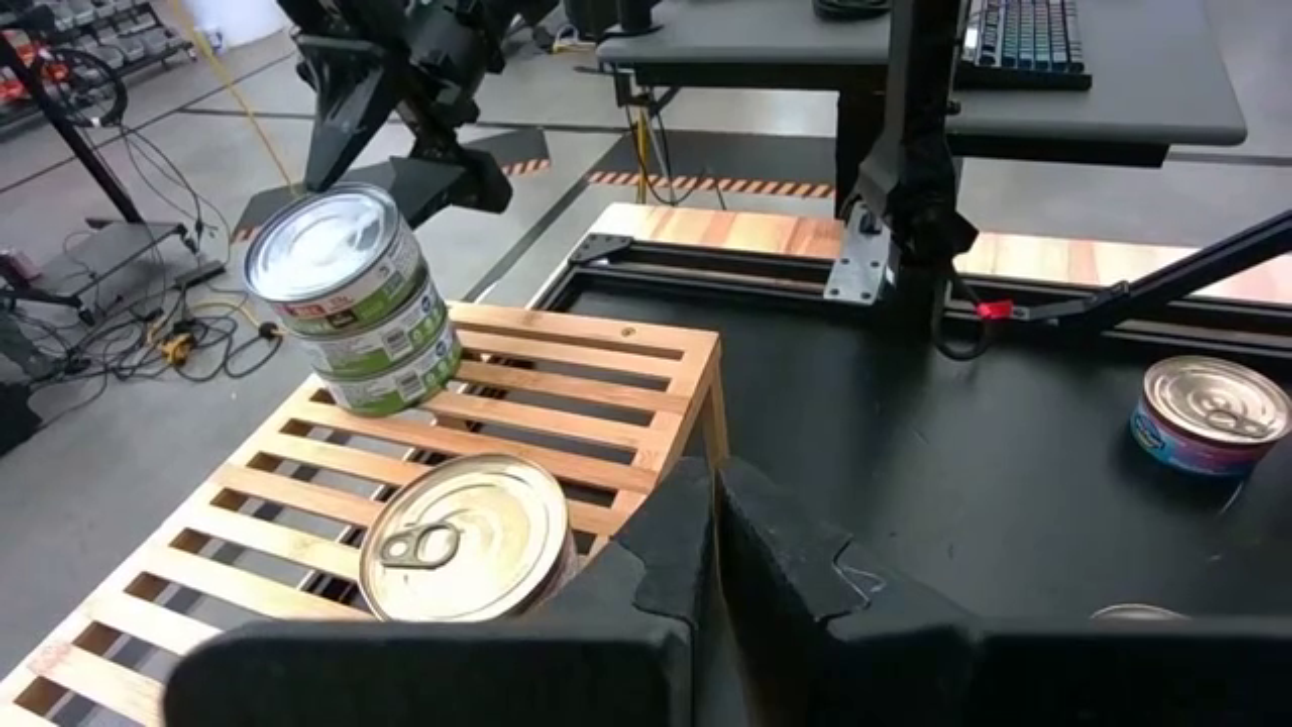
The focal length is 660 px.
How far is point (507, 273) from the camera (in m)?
2.30
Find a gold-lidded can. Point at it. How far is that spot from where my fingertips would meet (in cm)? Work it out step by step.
Where the fingertips would meet: pixel (712, 483), depth ≈ 11.0 cm
Gold-lidded can: pixel (469, 542), depth ≈ 26.2 cm
Ahead = object depth - fingertip depth = 26.2 - 11.0 = 15.2 cm
Right of the fingertips ≈ -8.3 cm
Down from the fingertips ≈ 5.0 cm
Total distance = √(ahead² + right² + down²) = √(15.2² + (-8.3)² + 5.0²) = 18.0 cm
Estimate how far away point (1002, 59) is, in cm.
79.9
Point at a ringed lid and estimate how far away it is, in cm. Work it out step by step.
Position in the image: (319, 243)
Edges: (248, 280), (394, 206)
Size in the image = √((394 - 248)² + (280 - 206)²) = 164 px
Actual size ≈ 8.2 cm
Distance from the camera = focal length × actual size / size in the image = 660 × 8.2 / 164 = 33.0 cm
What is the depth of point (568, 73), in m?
3.66
